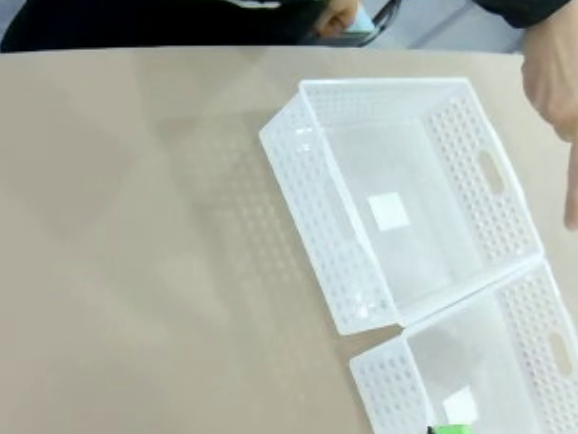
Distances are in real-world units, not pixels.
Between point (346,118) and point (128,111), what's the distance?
235 mm.
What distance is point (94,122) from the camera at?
502 mm.
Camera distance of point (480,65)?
974 mm.
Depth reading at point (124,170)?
504 mm.
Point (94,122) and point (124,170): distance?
43 mm.
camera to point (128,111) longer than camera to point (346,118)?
Nope.
